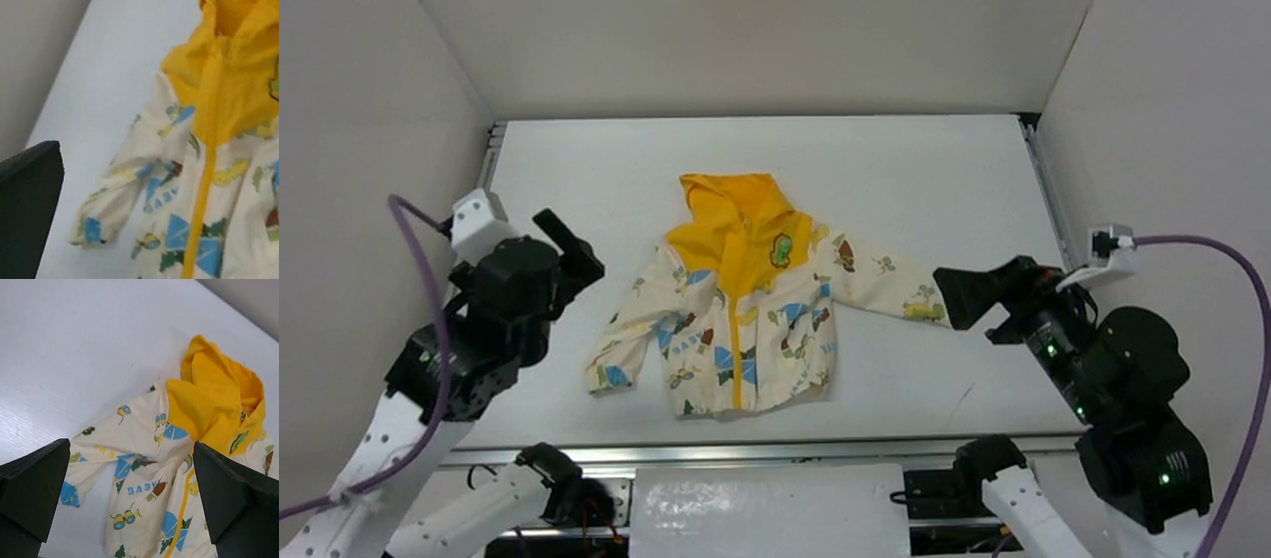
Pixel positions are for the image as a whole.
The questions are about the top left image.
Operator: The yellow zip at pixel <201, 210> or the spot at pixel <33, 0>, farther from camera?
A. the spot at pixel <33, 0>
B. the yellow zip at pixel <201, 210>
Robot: A
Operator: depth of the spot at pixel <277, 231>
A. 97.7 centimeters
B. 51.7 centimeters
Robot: B
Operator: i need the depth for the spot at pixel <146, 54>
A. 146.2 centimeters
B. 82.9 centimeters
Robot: B
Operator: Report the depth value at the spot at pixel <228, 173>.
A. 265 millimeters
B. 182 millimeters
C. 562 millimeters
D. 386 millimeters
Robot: C
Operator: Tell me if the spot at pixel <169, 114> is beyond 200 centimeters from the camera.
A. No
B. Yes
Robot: A
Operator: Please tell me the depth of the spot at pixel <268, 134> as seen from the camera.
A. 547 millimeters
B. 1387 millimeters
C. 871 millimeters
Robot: A
